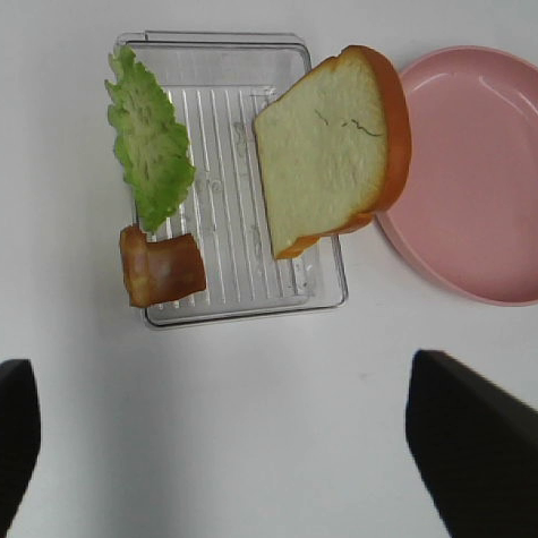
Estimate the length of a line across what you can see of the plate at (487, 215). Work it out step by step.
True size ≈ 20.6 cm
Edges: (481, 48), (481, 300)
Size in the image = 300 - 48 = 252 px
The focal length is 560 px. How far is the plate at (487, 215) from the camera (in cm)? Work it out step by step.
Distance from the camera = focal length * true size / size in the image = 560 * 20.6 / 252 = 45.8 cm
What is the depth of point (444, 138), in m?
0.460
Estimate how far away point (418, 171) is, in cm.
44.6
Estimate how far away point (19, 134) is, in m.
0.384
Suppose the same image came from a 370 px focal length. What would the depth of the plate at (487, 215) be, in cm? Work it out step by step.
Distance from the camera = focal length * true size / size in the image = 370 * 20.6 / 252 = 30.2 cm
